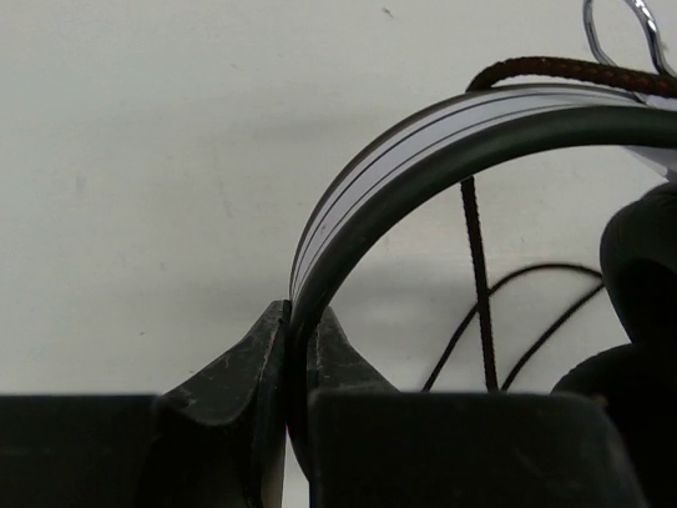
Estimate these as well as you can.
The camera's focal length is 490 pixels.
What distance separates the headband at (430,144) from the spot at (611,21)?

351mm.

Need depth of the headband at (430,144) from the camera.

113mm.

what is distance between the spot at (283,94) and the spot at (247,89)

29mm.

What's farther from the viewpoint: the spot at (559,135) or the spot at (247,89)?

The spot at (247,89).

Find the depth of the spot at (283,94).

374mm.

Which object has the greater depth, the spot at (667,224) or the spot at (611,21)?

The spot at (611,21).

